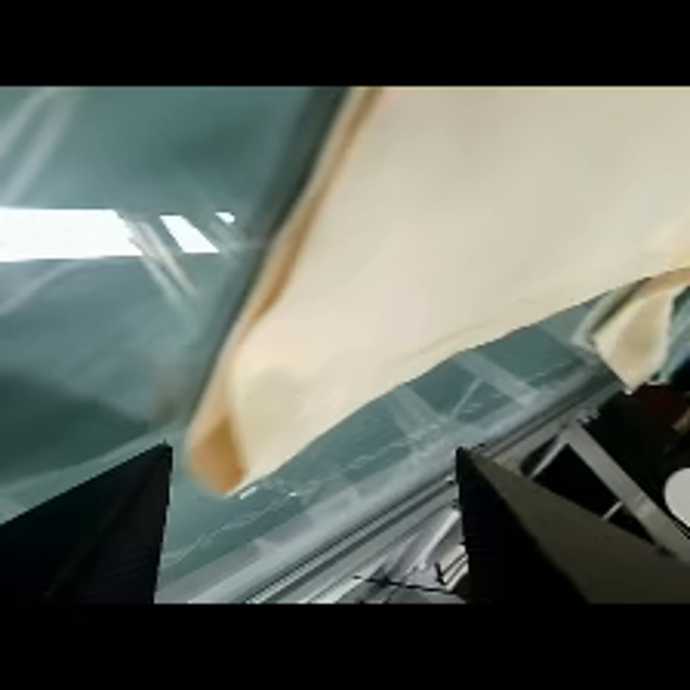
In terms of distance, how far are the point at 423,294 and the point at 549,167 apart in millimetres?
56

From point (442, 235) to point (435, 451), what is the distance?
20.2cm

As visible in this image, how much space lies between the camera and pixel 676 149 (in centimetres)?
31.0

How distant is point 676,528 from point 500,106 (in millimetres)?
531

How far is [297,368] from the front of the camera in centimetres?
21.6

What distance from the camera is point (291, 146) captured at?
150mm

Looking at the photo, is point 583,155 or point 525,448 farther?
point 525,448

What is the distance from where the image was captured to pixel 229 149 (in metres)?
0.139

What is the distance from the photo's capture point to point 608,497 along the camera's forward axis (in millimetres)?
662

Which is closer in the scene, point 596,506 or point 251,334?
point 251,334

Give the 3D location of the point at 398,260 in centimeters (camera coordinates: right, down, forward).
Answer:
(2.2, -2.8, 21.1)

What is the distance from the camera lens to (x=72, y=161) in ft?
0.387

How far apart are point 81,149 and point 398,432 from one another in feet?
0.768

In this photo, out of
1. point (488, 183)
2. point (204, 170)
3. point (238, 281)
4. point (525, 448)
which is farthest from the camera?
point (525, 448)

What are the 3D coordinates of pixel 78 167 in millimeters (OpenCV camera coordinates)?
(-39, -31, 120)

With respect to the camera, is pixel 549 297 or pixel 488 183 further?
pixel 549 297

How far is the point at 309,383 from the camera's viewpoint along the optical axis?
0.228 metres

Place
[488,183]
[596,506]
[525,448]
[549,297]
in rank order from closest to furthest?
[488,183]
[549,297]
[525,448]
[596,506]

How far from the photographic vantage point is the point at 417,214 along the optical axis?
199mm

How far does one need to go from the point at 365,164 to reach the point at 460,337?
13.2 cm

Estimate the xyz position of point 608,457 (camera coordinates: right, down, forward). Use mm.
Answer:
(251, 88, 648)

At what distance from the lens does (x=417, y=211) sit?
0.198 metres

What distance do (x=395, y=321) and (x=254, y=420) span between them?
0.057 meters
